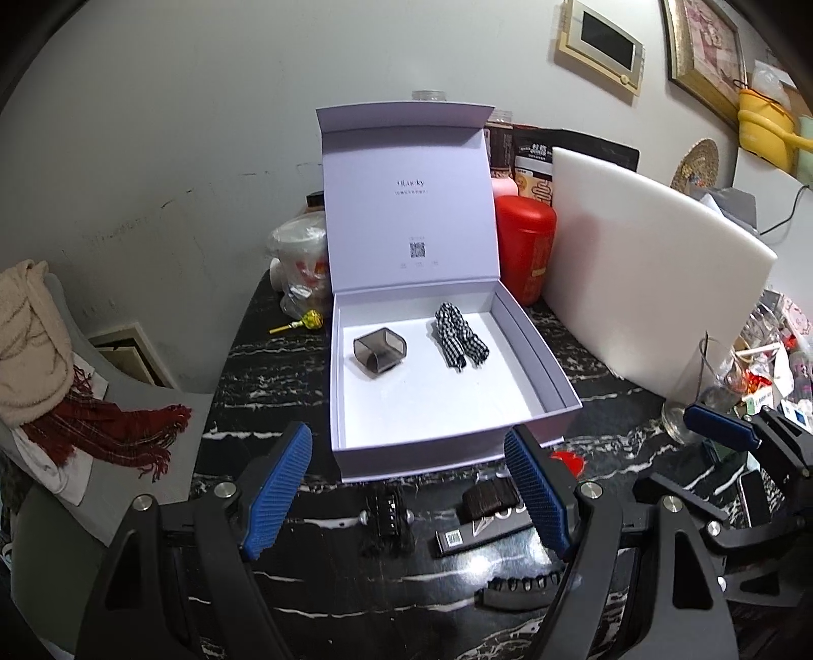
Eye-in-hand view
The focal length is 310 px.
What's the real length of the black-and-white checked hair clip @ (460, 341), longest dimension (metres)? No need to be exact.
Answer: 0.08 metres
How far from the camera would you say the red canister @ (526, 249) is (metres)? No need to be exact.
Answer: 0.39 metres
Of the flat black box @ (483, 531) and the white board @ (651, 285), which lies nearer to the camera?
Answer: the flat black box
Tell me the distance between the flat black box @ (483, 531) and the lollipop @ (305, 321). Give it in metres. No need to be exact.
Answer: 0.33 metres
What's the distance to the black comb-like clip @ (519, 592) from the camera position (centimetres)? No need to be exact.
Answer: 17 centimetres
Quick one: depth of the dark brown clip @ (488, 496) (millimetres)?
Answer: 212 millimetres
